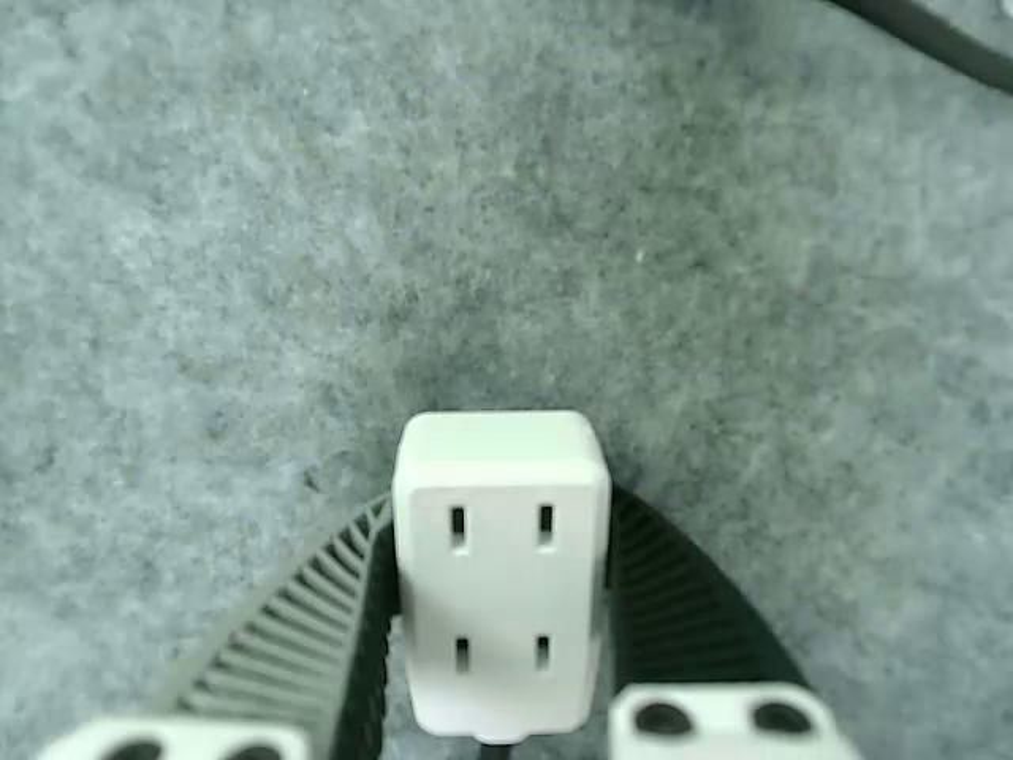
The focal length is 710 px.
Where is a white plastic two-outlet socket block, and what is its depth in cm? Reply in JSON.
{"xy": [500, 491], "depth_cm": 9.6}
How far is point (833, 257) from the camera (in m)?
0.123
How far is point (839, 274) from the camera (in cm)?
12.4
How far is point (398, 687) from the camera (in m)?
0.129
